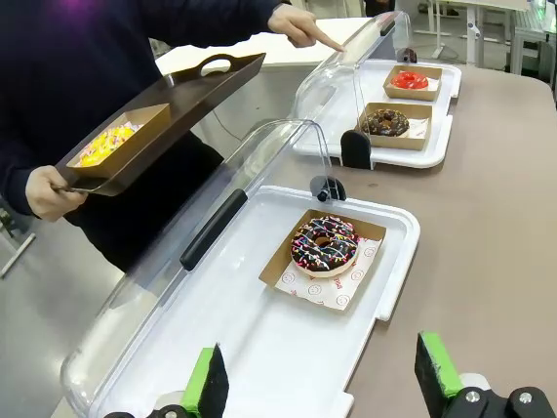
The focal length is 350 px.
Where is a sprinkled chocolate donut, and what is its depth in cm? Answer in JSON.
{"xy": [386, 122], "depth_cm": 66.0}
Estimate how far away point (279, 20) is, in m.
0.52
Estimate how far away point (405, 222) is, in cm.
49.3
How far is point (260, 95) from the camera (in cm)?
152.2
